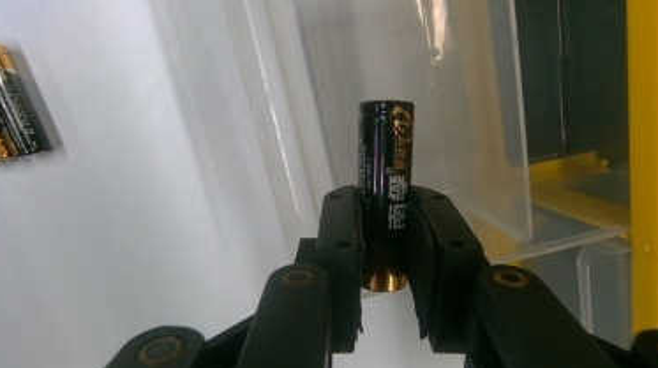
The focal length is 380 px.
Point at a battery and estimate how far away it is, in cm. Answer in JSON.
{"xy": [385, 122], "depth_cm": 9.5}
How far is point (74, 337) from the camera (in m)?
0.216
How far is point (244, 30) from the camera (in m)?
0.191
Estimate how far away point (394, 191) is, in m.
0.100
